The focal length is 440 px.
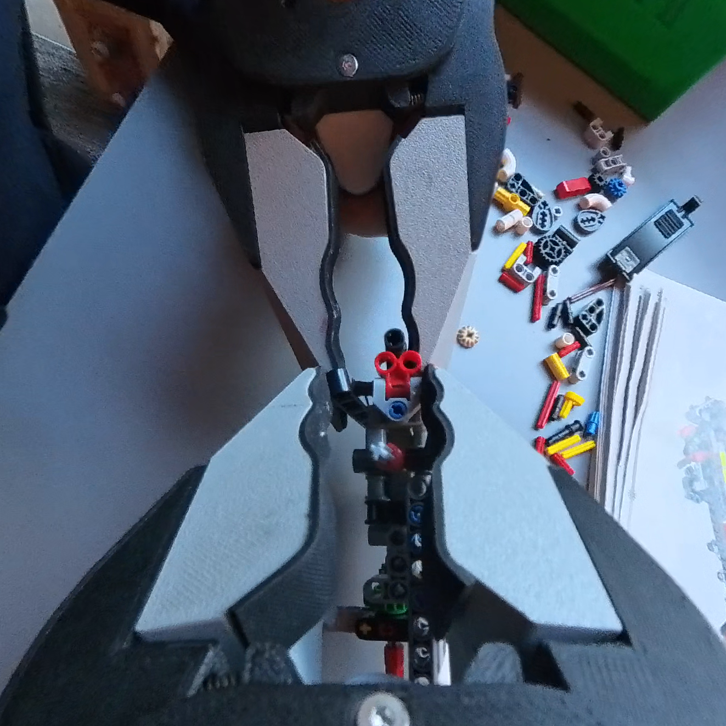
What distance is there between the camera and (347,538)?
21.2 centimetres

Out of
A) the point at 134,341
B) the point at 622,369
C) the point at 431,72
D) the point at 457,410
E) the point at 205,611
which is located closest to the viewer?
the point at 205,611

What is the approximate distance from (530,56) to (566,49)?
0.026m

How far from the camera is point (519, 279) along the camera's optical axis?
10.68 inches

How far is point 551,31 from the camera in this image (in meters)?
0.341

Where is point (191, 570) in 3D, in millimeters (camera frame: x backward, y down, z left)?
(-68, 34, 27)

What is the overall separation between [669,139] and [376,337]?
28.5cm

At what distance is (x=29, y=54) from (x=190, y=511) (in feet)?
1.104

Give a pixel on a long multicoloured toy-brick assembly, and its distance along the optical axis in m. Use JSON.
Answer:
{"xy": [400, 518], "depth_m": 0.139}

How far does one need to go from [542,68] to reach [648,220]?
5.24 inches

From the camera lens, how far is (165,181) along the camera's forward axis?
25.7 cm

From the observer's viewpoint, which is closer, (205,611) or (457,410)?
(205,611)

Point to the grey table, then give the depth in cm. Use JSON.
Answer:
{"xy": [110, 403], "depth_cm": 21.4}

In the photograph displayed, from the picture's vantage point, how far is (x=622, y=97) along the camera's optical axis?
34.3cm

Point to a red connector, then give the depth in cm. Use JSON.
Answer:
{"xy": [398, 366], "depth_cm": 14.4}

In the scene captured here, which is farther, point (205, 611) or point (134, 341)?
point (134, 341)

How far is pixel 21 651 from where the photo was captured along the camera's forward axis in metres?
0.174

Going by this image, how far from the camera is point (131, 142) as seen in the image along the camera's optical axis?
26.0 cm

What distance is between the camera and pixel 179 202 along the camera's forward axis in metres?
0.254

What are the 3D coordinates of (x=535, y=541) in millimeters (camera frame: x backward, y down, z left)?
(-72, 32, -30)
